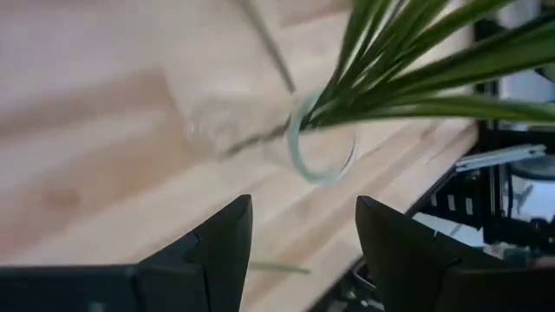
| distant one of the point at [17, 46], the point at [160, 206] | point at [160, 206] |
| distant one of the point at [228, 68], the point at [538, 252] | point at [538, 252] |
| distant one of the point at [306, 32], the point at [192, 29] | point at [306, 32] |
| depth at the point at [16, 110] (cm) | 18 |
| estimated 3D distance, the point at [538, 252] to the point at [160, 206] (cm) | 80 |
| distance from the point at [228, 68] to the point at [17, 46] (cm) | 14 |
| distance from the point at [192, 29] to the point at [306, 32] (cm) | 13 |
